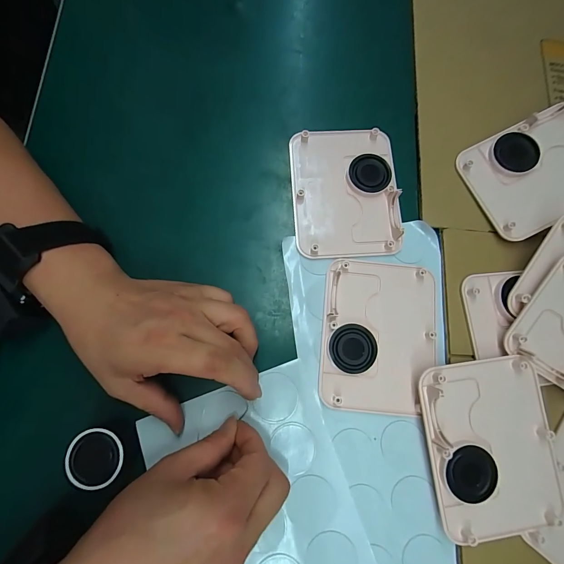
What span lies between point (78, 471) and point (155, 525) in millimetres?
90

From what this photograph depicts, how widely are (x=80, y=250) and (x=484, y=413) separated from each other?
0.331 meters

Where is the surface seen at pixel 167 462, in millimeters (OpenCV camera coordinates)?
(-74, 117, 210)

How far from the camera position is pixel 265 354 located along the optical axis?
275 millimetres

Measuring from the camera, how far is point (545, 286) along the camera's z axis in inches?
10.05

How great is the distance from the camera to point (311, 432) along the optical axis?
0.856 feet

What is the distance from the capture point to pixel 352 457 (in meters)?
0.258

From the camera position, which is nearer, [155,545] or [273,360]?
[155,545]

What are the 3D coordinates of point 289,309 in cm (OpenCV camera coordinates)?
(0.7, 2.4, 28.1)

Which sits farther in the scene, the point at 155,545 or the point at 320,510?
the point at 320,510

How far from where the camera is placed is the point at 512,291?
0.890 ft

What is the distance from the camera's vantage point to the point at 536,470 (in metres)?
0.247

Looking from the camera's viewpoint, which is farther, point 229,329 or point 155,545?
point 229,329

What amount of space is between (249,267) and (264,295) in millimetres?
29

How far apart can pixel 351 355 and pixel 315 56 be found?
303mm

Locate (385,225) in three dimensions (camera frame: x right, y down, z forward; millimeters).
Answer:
(94, -51, 293)

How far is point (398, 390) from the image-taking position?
0.878 ft

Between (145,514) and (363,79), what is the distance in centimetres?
41.7

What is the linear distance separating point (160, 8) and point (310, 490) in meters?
0.994

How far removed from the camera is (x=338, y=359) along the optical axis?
0.874 ft

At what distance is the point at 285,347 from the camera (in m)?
0.276
